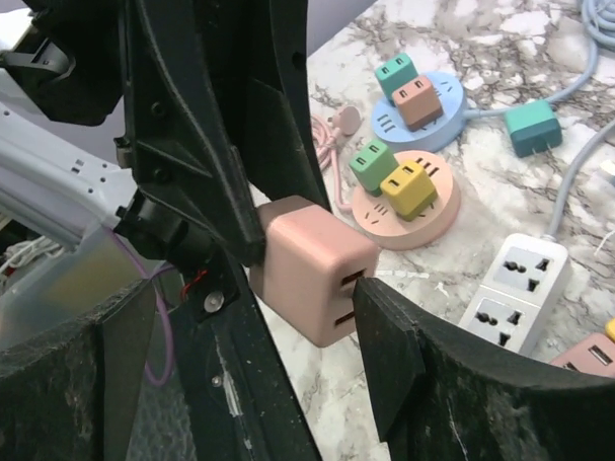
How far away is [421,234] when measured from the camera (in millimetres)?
437

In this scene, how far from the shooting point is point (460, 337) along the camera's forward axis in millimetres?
93

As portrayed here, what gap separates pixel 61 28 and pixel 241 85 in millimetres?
134

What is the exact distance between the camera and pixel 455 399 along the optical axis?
0.236 feet

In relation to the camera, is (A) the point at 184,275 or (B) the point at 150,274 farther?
(B) the point at 150,274

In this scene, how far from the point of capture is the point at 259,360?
478 mm

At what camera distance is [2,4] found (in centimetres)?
56.3

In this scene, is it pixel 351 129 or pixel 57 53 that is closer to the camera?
pixel 57 53

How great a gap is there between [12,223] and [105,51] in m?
2.392

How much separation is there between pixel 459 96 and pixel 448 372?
0.471 metres

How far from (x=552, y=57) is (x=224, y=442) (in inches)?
21.27

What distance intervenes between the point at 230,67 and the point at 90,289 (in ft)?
2.119

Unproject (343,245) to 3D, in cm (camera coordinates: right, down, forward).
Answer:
(1.2, 0.5, 14.5)

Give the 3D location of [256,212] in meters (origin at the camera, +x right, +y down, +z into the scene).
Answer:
(-0.019, -0.007, 0.160)

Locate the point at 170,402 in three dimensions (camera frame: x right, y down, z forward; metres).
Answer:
(-0.160, 0.201, 0.502)

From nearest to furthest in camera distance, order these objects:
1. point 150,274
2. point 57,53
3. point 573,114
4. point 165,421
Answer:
point 57,53 < point 573,114 < point 165,421 < point 150,274

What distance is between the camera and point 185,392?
0.499 meters

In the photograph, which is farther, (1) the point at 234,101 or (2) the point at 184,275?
(2) the point at 184,275

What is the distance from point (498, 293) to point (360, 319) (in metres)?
0.262

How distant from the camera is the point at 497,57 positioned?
21.08 inches

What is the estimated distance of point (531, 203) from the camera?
422 millimetres

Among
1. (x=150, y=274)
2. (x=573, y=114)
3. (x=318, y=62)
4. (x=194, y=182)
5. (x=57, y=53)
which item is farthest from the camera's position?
(x=318, y=62)

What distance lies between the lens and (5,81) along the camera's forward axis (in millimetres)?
302
